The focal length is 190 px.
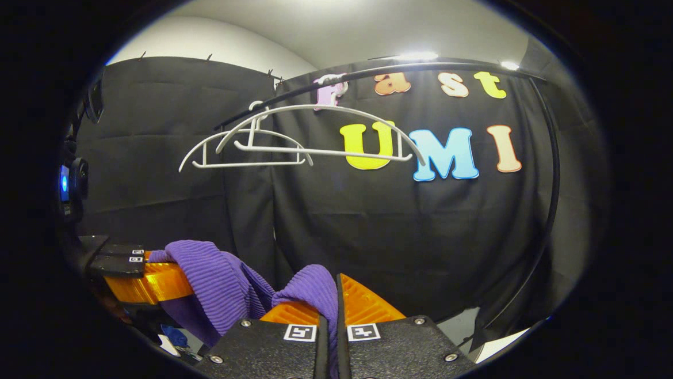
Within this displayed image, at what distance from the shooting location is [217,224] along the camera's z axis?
0.819 meters

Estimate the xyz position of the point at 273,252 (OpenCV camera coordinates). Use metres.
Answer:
(-0.418, 0.477, 1.110)

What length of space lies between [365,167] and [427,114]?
0.500 m

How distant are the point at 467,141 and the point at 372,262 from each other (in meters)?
0.914

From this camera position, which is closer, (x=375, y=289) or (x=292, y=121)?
(x=375, y=289)

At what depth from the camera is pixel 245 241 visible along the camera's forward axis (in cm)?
94.2

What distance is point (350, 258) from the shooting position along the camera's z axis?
1.001 meters

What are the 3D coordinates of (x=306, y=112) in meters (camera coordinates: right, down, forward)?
(-0.203, -0.593, 1.141)

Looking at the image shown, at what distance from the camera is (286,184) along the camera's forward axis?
1.178 meters

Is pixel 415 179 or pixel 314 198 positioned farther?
pixel 314 198

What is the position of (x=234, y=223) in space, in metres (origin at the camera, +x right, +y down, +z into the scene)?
(-0.567, 0.213, 0.897)

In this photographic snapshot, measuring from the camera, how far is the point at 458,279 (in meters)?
0.740

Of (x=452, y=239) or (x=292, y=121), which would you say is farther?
(x=292, y=121)

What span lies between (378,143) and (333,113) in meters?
0.376

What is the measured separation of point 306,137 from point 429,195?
0.846 m

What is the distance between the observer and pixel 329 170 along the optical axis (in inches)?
42.47

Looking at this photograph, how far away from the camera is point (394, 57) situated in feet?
3.018

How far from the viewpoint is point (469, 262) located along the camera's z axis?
0.724m

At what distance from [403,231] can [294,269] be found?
30.91 inches

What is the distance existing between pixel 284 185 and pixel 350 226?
0.521 meters

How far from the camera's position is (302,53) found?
6.048ft
